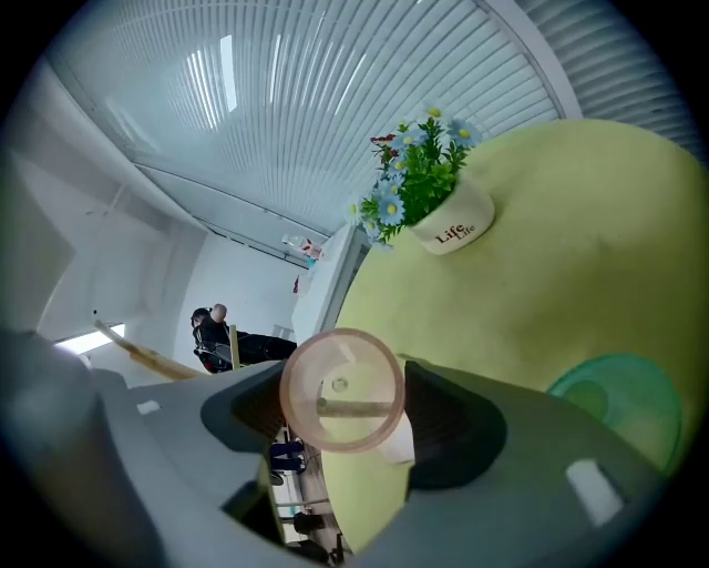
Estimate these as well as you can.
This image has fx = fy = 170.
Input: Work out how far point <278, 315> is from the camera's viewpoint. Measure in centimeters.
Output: 280.1 centimeters
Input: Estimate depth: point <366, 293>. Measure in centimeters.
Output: 44.7 centimeters
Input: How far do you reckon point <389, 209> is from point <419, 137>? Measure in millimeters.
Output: 80 millimeters
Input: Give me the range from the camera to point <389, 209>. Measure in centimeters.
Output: 17.6 centimeters
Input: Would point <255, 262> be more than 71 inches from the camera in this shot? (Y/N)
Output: Y
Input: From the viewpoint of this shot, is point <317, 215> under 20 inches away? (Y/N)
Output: N
